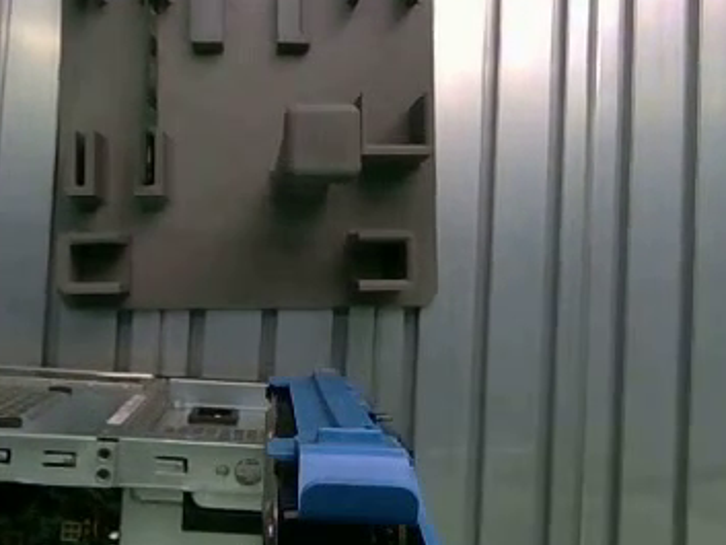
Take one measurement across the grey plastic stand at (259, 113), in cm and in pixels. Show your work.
Actual span ≈ 20.1 cm
Opposite edges: (60, 113), (432, 113)
Span in pixels = 432 - 60 = 372 px
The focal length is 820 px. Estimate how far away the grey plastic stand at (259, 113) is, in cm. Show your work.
Distance from the camera = focal length * actual span / span in pixels = 820 * 20.1 / 372 = 44.3 cm
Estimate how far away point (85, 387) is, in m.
0.380
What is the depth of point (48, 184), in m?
0.448
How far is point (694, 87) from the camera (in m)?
0.474
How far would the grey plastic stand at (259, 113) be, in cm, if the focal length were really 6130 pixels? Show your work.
Distance from the camera = focal length * actual span / span in pixels = 6130 * 20.1 / 372 = 331.2 cm
